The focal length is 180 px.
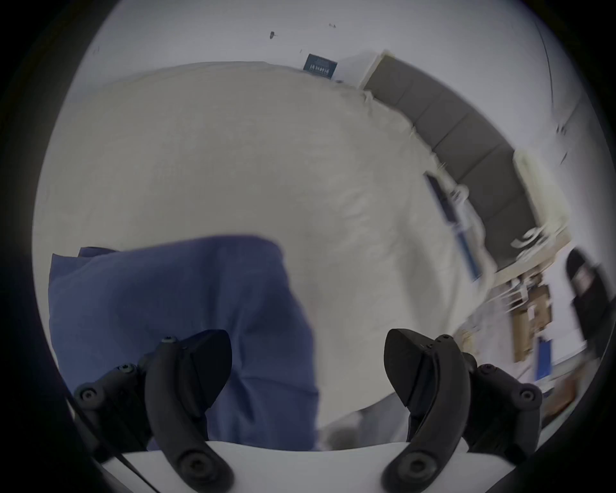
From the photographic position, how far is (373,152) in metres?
0.341

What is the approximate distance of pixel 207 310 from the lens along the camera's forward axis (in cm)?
13.1

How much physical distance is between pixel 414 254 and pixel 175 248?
31.9 centimetres

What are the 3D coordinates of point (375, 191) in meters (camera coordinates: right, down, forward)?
(0.112, -0.094, 0.282)

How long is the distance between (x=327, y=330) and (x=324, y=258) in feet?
0.250

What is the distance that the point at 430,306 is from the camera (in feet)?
0.791

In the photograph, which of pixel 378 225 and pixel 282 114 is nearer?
pixel 378 225

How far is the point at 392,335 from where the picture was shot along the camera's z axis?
8.9cm

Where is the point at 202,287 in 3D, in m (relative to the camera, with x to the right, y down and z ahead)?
(-0.090, 0.034, 0.135)

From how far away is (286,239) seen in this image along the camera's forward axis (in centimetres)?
18.4

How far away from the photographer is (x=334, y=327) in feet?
0.569

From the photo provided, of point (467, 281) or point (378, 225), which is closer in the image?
point (378, 225)

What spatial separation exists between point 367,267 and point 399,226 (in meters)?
0.112

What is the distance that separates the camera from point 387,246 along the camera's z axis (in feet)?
0.805

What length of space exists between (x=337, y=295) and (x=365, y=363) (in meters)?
0.088

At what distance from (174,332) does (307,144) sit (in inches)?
11.84

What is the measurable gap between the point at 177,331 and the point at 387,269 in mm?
247

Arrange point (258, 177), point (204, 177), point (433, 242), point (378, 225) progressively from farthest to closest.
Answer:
point (433, 242) → point (378, 225) → point (258, 177) → point (204, 177)

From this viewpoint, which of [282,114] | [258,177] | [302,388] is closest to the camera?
[302,388]

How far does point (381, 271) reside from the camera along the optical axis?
0.737 feet

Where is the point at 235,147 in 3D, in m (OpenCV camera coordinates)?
(-0.097, -0.131, 0.204)

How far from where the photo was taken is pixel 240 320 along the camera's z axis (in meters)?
0.140

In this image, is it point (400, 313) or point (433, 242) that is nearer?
point (400, 313)
